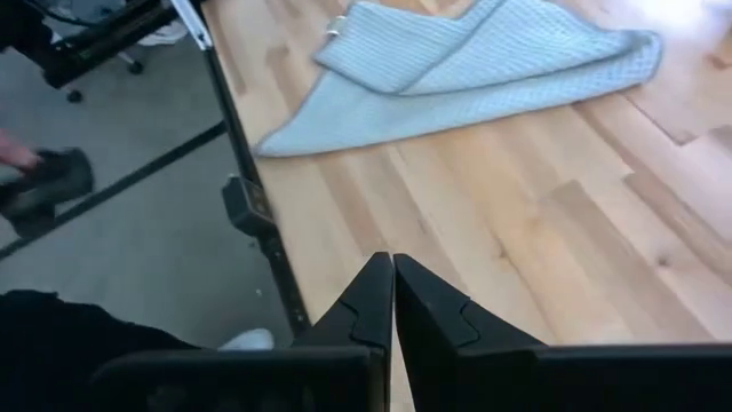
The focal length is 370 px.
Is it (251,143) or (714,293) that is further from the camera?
(251,143)

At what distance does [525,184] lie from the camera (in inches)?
13.52

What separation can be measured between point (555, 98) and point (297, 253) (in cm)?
30.0

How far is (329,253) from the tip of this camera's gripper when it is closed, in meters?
0.265

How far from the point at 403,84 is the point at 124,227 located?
1603 millimetres

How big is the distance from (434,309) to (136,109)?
7.267ft

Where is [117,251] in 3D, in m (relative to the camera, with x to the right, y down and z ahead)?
(-1.031, 0.189, 1.546)

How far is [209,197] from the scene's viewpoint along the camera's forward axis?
152.6cm

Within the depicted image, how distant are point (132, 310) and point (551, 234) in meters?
1.561

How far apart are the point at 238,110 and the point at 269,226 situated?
188 millimetres

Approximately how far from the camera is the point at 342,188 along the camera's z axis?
1.293 feet

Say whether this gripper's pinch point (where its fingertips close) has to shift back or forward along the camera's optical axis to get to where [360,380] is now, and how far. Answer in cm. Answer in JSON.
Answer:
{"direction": "back", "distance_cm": 7.5}

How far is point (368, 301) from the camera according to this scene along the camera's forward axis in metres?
0.073

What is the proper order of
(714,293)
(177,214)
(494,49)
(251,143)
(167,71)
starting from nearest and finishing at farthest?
(714,293) < (494,49) < (251,143) < (177,214) < (167,71)

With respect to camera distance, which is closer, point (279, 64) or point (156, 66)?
point (279, 64)

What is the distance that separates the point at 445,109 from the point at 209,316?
1.220 m

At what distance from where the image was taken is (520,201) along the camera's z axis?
13.32 inches

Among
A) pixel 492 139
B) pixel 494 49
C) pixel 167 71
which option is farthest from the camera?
pixel 167 71

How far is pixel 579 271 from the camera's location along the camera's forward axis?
0.303m

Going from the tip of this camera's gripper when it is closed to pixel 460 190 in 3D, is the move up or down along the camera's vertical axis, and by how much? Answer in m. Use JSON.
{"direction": "up", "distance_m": 0.034}

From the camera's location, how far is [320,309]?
349mm

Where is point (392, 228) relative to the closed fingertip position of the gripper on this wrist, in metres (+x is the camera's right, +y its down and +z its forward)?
(0.018, 0.003, 0.253)

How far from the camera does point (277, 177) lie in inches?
16.63

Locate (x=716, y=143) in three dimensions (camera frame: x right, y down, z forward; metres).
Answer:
(0.300, -0.053, 0.313)

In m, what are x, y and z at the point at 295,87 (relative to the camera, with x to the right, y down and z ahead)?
(-0.085, -0.150, 0.470)

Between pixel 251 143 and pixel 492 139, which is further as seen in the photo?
pixel 251 143

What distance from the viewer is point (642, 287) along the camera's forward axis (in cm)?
28.7
